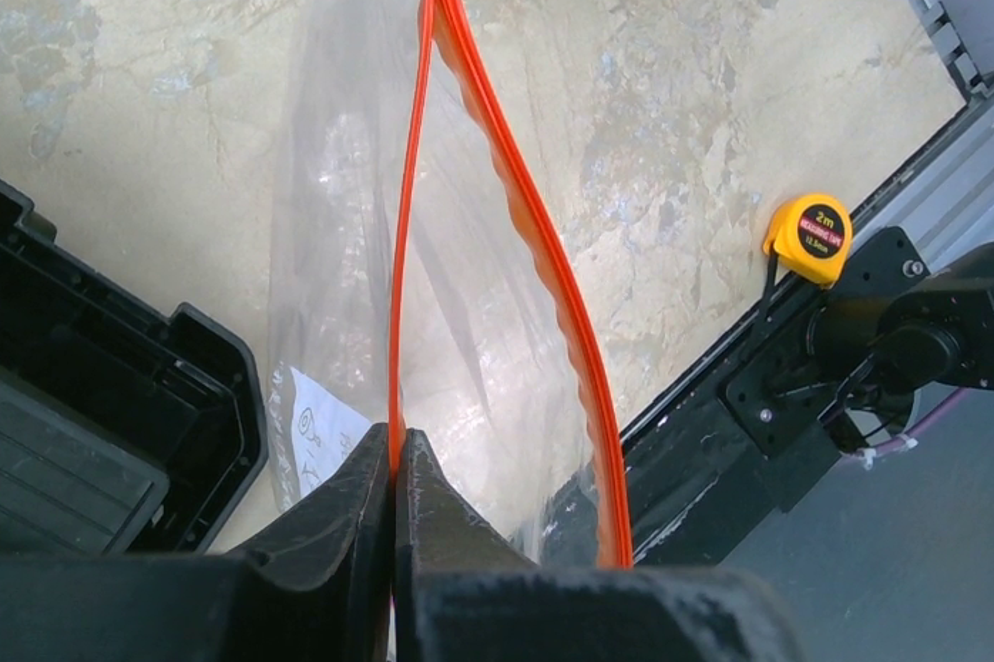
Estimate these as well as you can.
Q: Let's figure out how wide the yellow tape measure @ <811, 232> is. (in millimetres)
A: 61
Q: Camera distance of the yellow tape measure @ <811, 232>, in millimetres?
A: 438
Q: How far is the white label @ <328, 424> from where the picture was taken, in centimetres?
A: 38.1
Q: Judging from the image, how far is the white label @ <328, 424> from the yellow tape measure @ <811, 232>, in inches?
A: 14.4
